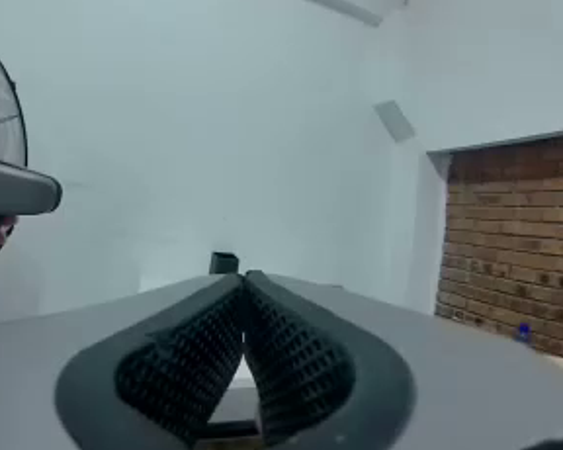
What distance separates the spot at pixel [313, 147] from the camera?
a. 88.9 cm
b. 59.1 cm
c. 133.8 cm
c
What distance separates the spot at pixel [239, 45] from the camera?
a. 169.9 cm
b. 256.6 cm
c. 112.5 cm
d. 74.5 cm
c
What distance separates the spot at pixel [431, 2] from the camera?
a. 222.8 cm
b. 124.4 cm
b
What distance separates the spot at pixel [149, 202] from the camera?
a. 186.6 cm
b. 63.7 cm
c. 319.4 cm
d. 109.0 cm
d
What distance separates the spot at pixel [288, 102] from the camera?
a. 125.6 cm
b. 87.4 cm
a
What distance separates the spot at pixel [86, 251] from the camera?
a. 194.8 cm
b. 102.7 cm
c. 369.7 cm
b
